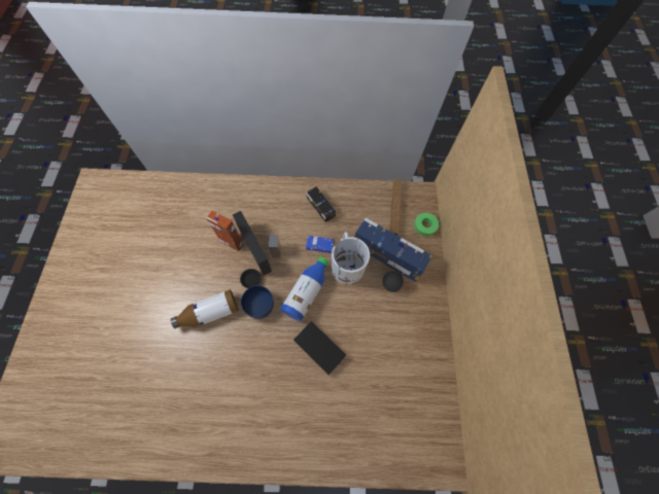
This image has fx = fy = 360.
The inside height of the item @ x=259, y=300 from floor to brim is 4 cm.
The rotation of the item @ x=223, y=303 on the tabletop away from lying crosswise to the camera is 23°.
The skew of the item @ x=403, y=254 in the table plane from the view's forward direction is 60°.
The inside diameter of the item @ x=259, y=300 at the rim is 8 cm.
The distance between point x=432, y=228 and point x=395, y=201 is 14 cm.
